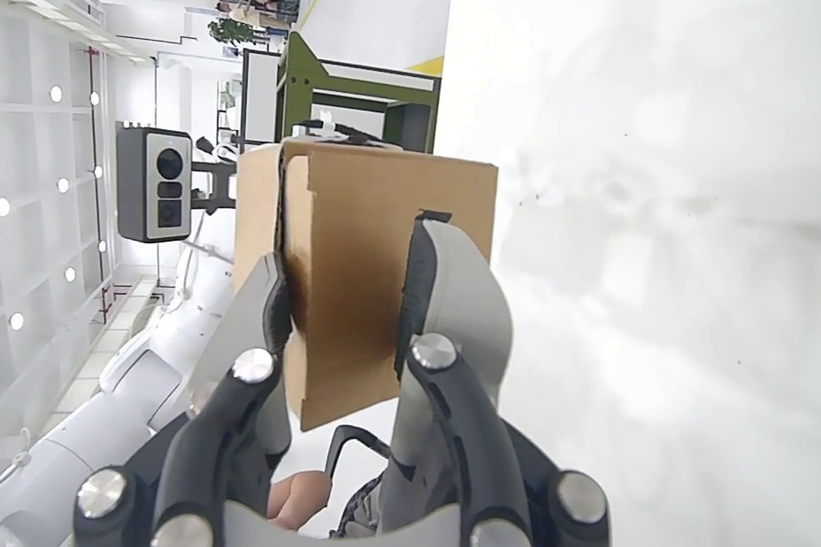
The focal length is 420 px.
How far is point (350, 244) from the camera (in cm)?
12.8
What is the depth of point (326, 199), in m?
0.121
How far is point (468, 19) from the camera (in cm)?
47.3
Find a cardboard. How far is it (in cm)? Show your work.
Location: (351, 201)
Edge pixels: (344, 415), (370, 147)
Apparent size = √((370 - 344)² + (415 - 147)²) = 269 px
True size ≈ 8.6 cm
Distance = focal length · true size / apparent size = 420 · 8.6 / 269 = 13.4 cm
